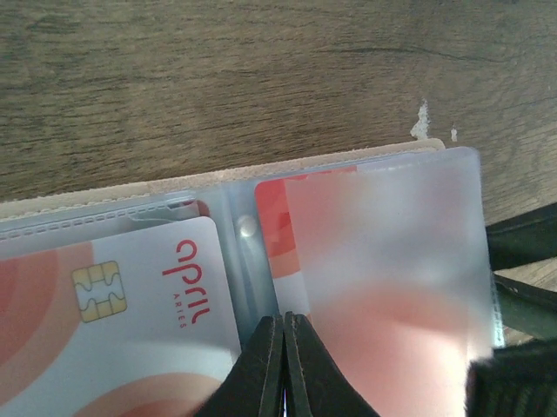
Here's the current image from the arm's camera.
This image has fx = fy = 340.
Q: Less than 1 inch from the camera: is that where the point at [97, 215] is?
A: No
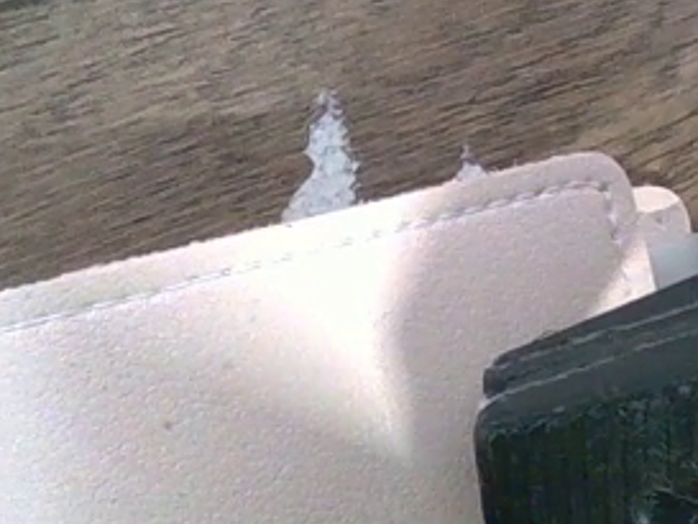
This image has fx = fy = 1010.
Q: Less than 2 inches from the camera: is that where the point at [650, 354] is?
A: No
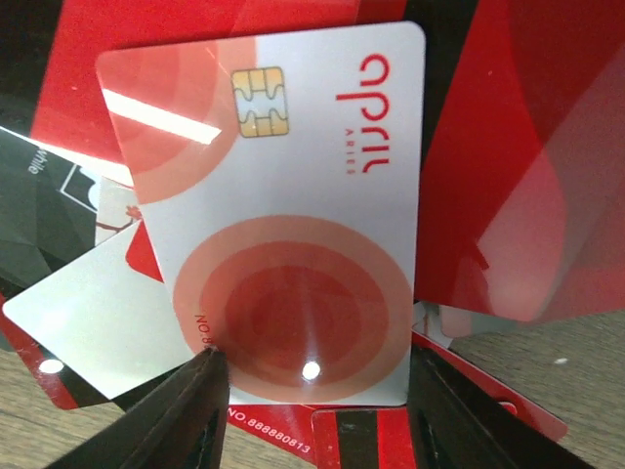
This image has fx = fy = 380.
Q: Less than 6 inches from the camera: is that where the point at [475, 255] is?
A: Yes
